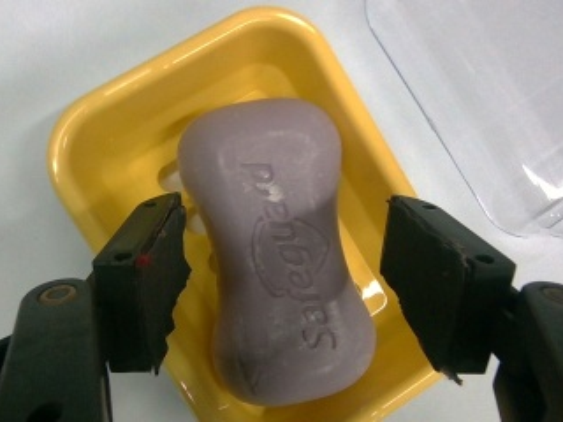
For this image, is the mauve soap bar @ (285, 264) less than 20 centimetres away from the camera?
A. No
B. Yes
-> B
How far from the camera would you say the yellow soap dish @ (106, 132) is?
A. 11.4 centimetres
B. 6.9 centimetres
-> A
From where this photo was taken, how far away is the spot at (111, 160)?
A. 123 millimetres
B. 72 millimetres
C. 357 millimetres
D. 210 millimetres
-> A
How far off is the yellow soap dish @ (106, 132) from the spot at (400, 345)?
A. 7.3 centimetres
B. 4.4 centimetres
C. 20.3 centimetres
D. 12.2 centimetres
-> D
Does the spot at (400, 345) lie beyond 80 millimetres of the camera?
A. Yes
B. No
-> A
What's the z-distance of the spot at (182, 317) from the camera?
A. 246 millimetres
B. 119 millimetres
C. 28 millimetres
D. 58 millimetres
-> B
